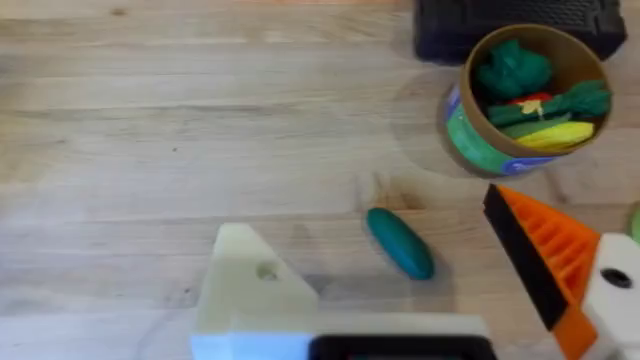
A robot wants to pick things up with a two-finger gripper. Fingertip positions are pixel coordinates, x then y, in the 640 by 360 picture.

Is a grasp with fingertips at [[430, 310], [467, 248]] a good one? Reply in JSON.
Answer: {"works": false, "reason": "misses"}

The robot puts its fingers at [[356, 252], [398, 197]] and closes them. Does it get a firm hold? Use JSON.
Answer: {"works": true}

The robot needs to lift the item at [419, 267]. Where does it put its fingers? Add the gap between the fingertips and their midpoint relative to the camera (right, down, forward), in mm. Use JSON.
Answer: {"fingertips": [[378, 261], [416, 226]], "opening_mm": 56, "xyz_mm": [85, 63, 383]}

